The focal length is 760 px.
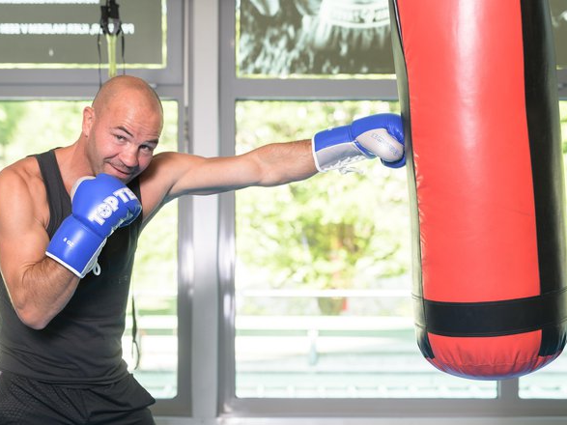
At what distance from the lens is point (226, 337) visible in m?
3.41

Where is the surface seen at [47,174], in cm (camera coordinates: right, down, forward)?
(-65, -11, 210)

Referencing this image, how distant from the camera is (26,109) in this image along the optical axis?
3386 millimetres

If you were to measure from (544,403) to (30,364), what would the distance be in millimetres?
2377

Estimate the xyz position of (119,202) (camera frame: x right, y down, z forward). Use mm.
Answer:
(-400, -25, 1842)

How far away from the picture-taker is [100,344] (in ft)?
7.15

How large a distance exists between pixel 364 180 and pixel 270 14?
851mm

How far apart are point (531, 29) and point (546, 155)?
0.29 metres

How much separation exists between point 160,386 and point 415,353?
117 centimetres

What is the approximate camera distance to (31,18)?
3.34 metres

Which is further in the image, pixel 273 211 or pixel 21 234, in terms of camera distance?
pixel 273 211

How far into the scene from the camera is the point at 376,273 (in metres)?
3.48

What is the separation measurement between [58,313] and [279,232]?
1.56m

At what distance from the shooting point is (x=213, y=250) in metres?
3.29

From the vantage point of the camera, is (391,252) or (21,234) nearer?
(21,234)

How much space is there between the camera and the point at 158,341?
3.43 meters

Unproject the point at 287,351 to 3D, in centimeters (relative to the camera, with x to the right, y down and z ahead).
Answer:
(2, 64, 351)

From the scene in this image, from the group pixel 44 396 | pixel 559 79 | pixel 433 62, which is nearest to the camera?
pixel 433 62

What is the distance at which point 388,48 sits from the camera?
133 inches

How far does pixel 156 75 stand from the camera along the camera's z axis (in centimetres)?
333

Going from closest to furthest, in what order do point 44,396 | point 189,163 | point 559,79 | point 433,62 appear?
1. point 433,62
2. point 44,396
3. point 189,163
4. point 559,79

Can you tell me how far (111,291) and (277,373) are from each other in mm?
1475
